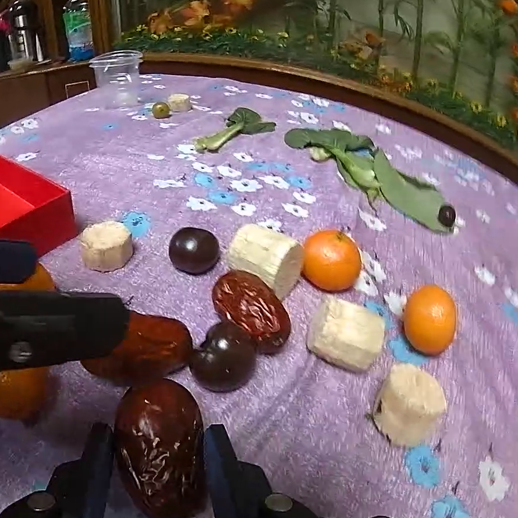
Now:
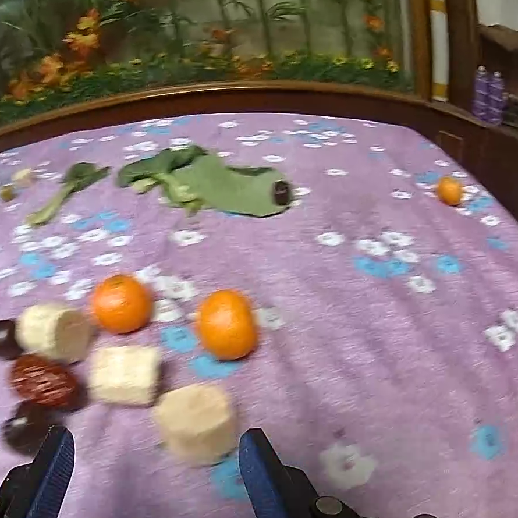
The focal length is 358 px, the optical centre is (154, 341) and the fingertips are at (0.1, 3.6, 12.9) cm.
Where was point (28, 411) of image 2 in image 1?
[229, 337]
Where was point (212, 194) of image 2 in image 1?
[387, 189]
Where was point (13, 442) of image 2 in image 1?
[204, 367]
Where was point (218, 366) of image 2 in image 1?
[409, 354]
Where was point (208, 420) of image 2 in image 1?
[434, 403]
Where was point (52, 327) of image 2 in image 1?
[282, 253]
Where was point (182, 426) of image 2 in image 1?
[419, 402]
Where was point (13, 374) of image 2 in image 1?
[214, 289]
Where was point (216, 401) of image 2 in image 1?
[433, 388]
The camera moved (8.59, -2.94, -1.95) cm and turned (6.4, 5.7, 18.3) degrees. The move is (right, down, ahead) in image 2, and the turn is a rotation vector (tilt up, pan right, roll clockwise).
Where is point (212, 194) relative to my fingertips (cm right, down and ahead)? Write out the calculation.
Same point in image 1: (387, 189)
Lens distortion: too large to triangulate
Depth by eye ≈ 31.3 cm
Right of the camera ≈ 5.4 cm
Down from the camera ≈ -13.8 cm
Offset = (right, down, depth) - fingertips = (5.4, -13.8, 31.3) - (0.1, 3.6, 12.9) = (5.3, -17.4, 18.4) cm
Would closing now pinch that exact spot? no
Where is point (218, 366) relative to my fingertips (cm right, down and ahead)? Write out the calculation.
Same point in image 1: (409, 354)
Lens distortion: too large to triangulate
Depth by eye ≈ 18.8 cm
Right of the camera = (x - centre x) · depth / focal length = (218 - 154) · 18.8 / 358 = 3.4 cm
Down from the camera = (y - centre y) · depth / focal length = (366 - 341) · 18.8 / 358 = 1.3 cm
Offset = (right, down, depth) - fingertips = (3.4, 1.3, 18.8) - (0.1, 3.6, 12.9) = (3.3, -2.3, 5.9) cm
Would closing now pinch that exact spot? no
